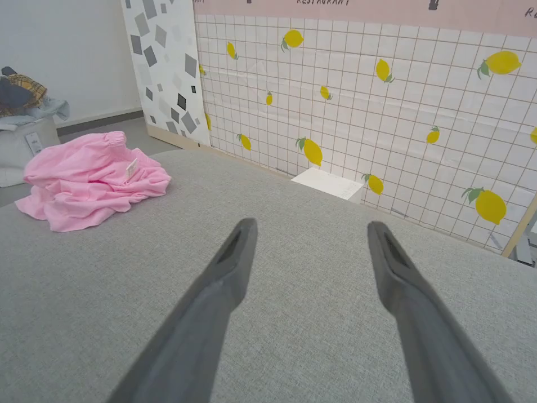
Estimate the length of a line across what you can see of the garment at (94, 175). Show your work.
Physical size ≈ 19.1 cm
Edges: (20, 210), (144, 153)
Size in pixels = √((144 − 20)² + (210 − 153)²) = 136 px
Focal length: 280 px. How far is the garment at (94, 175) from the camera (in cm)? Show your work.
Depth = focal length × physical size / size in pixels = 280 × 19.1 / 136 = 39.3 cm
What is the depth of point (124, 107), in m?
1.83
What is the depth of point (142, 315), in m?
0.25
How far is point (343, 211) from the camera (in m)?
0.42
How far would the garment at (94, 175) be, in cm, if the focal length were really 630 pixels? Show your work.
Depth = focal length × physical size / size in pixels = 630 × 19.1 / 136 = 88.5 cm
